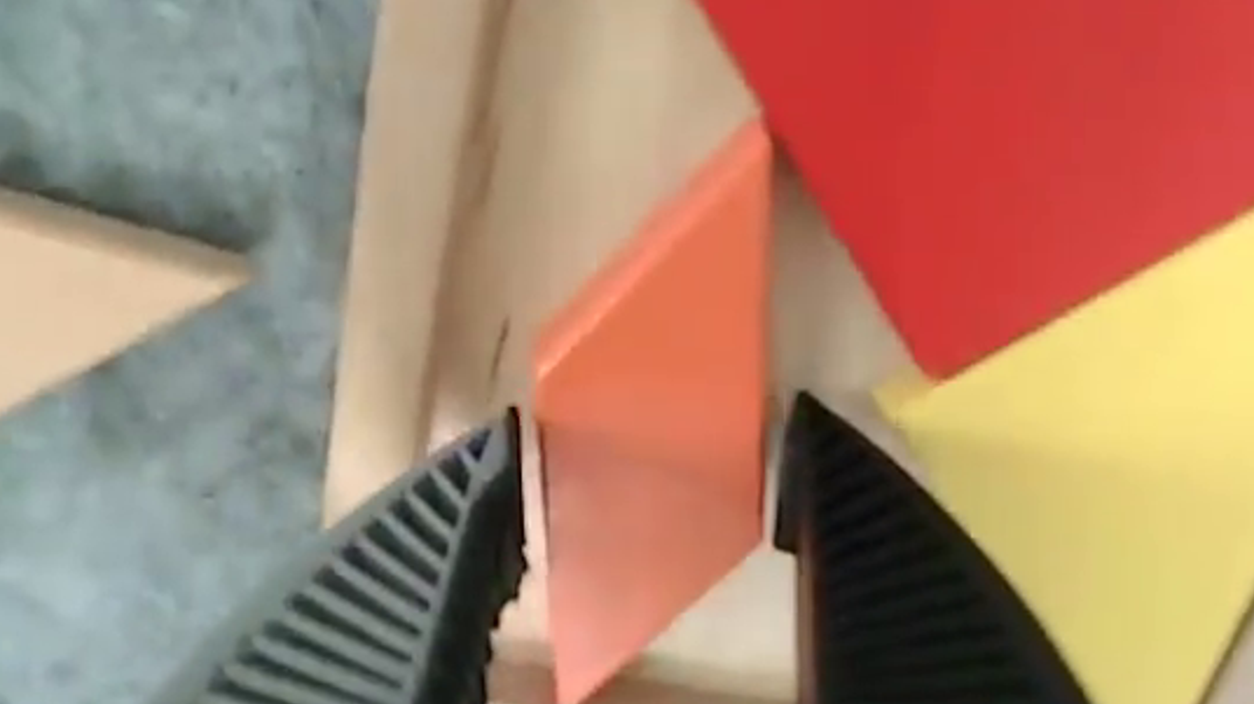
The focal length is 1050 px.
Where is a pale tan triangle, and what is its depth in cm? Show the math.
Location: (12, 288)
Edge pixels: (14, 406), (69, 208)
Size in pixels = √((69 − 14)² + (406 − 208)²) = 205 px
True size ≈ 2.3 cm
Distance = focal length × true size ÷ size in pixels = 1050 × 2.3 ÷ 205 = 11.8 cm
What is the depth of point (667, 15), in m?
0.112
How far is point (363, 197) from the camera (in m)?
0.114
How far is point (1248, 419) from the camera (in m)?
0.124
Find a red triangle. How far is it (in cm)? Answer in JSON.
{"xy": [1025, 90], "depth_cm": 10.9}
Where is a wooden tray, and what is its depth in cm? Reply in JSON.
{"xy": [548, 54], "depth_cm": 11.3}
